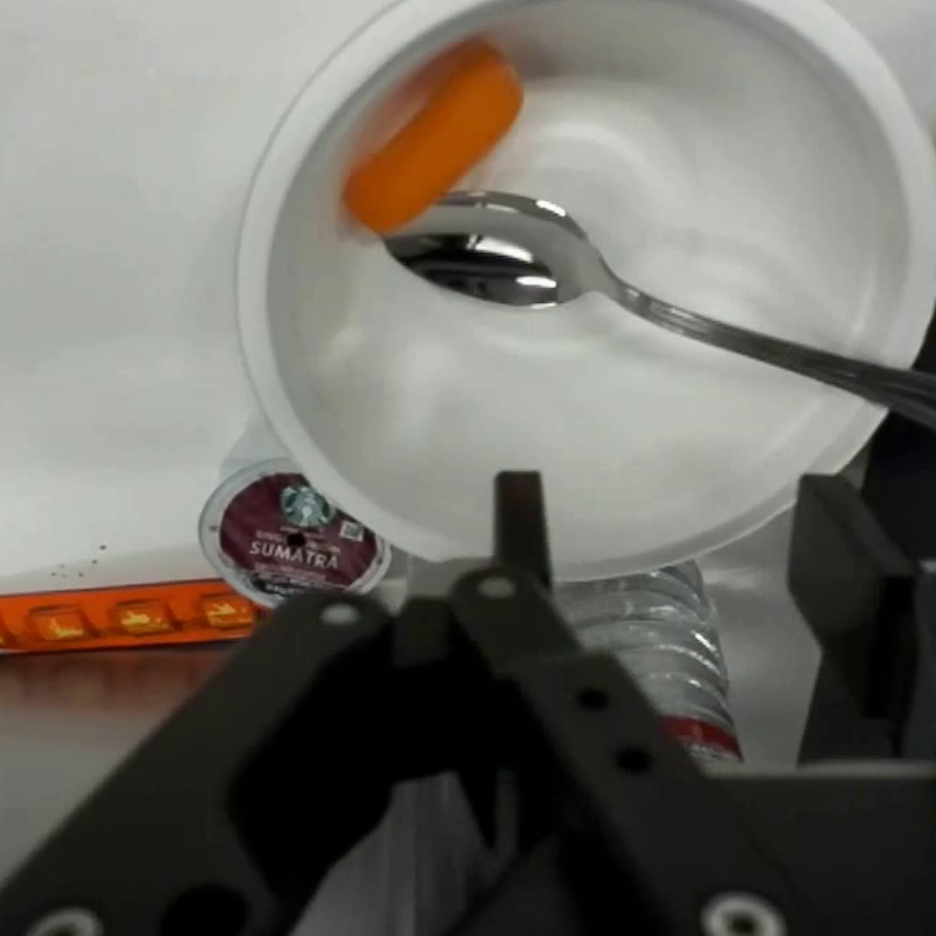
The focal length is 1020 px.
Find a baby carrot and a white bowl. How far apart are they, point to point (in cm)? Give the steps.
Baby carrot: at (435, 137), depth ≈ 23.9 cm
White bowl: at (446, 419), depth ≈ 29.1 cm
Gap in the image plane ≈ 6.5 cm
Depth gap = 29.1 - 23.9 = 5.2 cm
Total distance = √(gap in the image plane² + depth gap²) = √(6.5² + 5.2²) = 8.3 cm
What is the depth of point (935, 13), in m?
0.25
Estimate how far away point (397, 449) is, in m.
0.28
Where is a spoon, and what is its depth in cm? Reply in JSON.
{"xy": [766, 345], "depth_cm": 26.2}
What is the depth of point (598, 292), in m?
0.27
